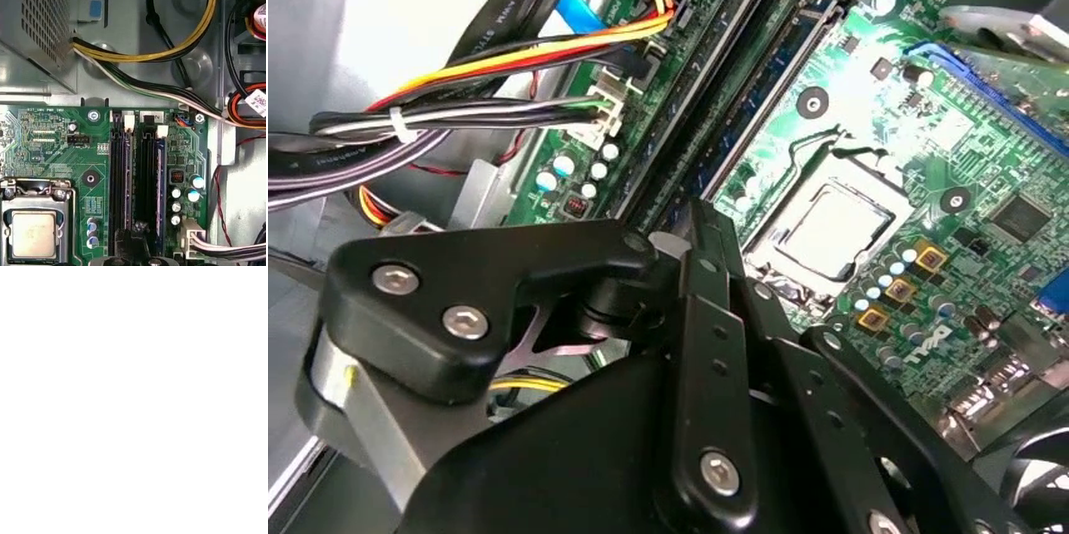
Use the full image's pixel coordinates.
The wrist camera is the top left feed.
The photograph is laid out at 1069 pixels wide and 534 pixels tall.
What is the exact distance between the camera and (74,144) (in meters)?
0.203

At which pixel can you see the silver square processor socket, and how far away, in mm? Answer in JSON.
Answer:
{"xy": [36, 232], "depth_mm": 199}

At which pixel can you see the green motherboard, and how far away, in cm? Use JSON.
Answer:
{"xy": [44, 140], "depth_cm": 20.3}

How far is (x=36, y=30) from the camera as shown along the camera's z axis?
98 millimetres

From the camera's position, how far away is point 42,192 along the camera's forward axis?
20.1 centimetres

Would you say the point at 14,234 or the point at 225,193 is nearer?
the point at 14,234

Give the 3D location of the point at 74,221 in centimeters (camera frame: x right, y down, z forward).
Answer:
(-4.0, 6.0, 20.3)

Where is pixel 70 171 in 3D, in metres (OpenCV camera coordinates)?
(-0.043, 0.026, 0.205)

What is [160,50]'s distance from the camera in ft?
0.708

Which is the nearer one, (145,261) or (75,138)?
(145,261)

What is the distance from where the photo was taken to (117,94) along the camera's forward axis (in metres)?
0.214

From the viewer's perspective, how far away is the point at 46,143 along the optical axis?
0.203 metres

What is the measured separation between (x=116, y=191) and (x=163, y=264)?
9.8cm

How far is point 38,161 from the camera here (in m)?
0.203

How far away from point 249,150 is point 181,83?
2.83 inches

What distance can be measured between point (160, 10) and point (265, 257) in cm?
17.0

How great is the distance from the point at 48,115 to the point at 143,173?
0.075 metres

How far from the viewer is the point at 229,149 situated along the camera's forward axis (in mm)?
218
